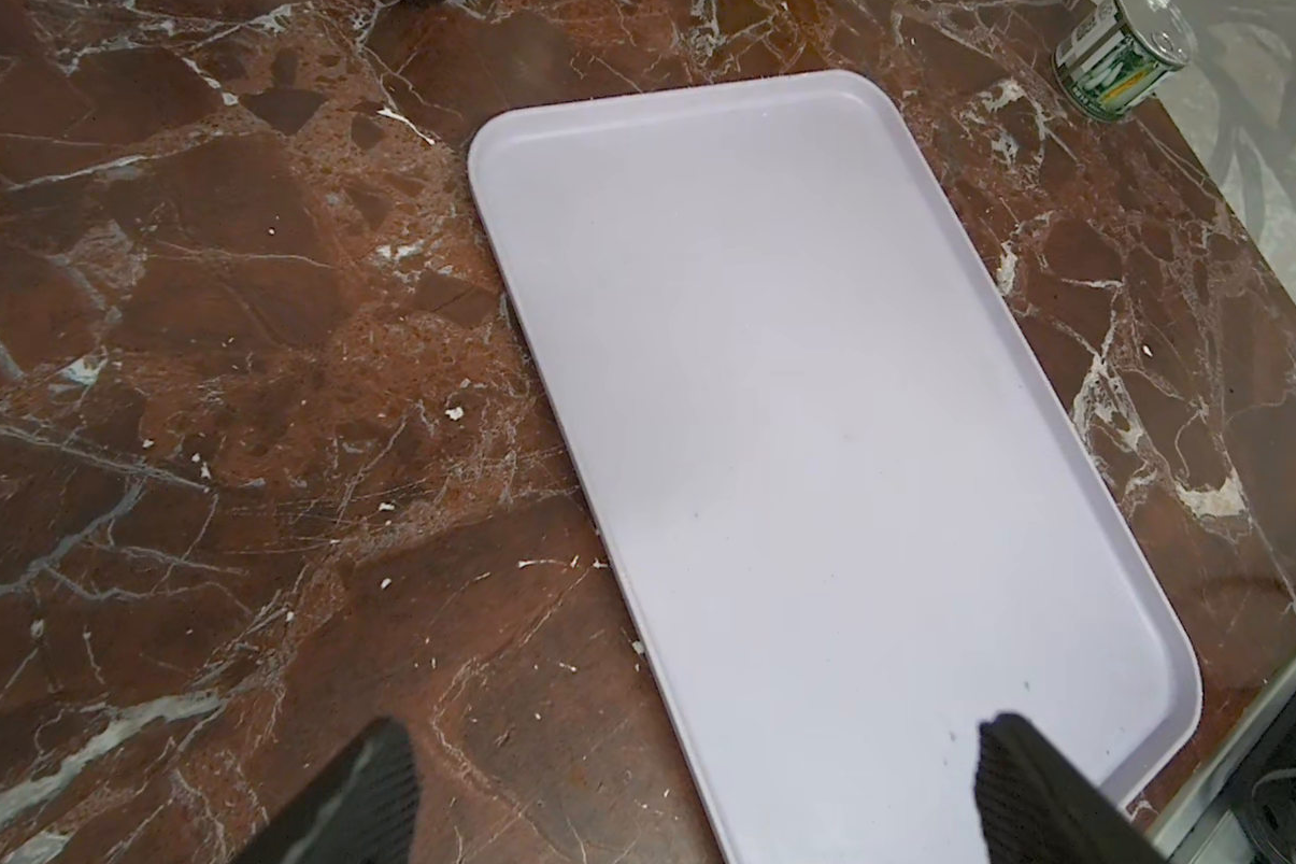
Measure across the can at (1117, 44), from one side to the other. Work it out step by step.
Actual size ≈ 6.7 cm
Edge pixels: (1092, 14), (1153, 88)
Apparent size = √((1153 − 1092)² + (88 − 14)²) = 96 px
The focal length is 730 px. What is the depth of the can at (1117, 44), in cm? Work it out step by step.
Depth = focal length × actual size ÷ apparent size = 730 × 6.7 ÷ 96 = 50.9 cm
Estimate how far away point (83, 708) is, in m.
0.219
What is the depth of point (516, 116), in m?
0.342
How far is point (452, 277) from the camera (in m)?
0.315
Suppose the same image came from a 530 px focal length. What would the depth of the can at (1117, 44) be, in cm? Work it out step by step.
Depth = focal length × actual size ÷ apparent size = 530 × 6.7 ÷ 96 = 37.0 cm
